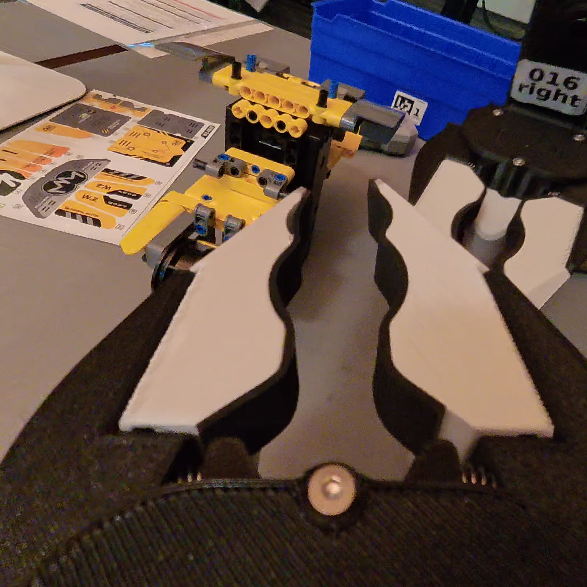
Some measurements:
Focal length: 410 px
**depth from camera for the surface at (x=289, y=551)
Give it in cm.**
5.2 centimeters or so.

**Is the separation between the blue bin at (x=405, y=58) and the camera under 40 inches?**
yes

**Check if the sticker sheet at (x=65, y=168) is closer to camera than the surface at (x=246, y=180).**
no

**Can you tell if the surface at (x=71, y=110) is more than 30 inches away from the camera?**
no

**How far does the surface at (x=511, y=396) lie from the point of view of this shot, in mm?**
Approximately 68 millimeters.

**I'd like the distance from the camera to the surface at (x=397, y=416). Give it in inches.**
It's 3.0 inches away.

